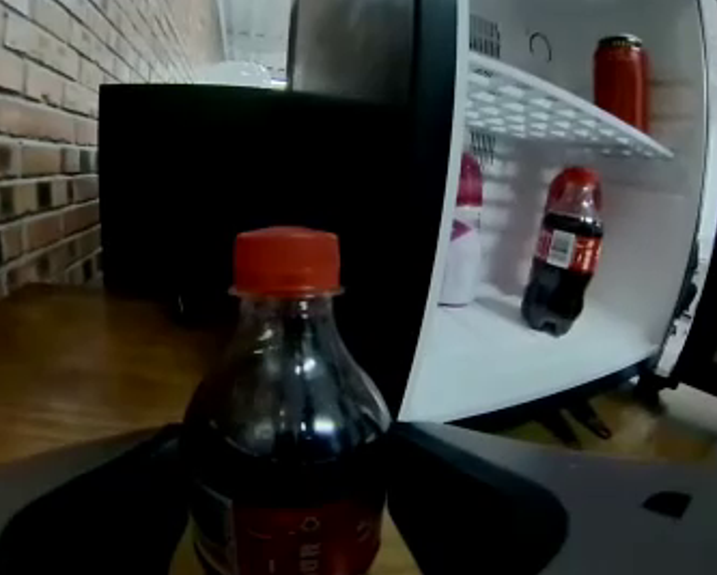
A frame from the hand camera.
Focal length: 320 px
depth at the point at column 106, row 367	23.3 cm
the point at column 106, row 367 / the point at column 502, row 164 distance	48.5 cm
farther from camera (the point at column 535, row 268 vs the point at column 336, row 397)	the point at column 535, row 268
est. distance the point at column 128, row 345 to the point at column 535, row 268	42.2 cm
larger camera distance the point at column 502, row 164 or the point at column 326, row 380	the point at column 502, row 164
